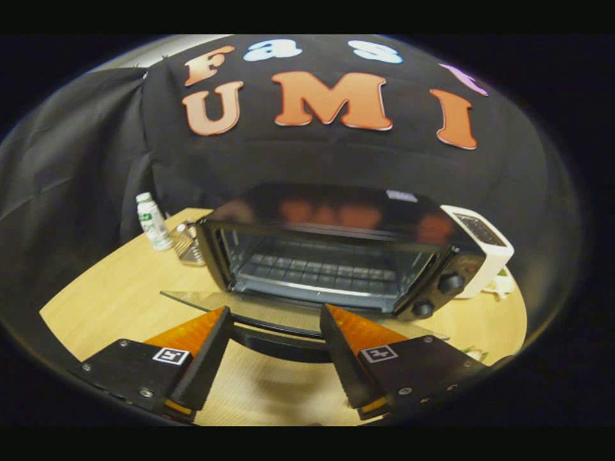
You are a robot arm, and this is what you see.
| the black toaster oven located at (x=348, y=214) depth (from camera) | 0.275 m |
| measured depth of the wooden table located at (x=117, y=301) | 0.317 m |
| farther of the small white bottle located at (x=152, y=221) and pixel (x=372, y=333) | the small white bottle located at (x=152, y=221) |
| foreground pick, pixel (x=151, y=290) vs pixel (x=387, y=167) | pixel (x=151, y=290) |
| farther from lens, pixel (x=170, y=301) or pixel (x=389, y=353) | pixel (x=170, y=301) |
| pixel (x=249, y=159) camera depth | 0.683 m |
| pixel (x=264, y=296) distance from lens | 0.335 m |
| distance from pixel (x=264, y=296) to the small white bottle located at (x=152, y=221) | 0.395 m |
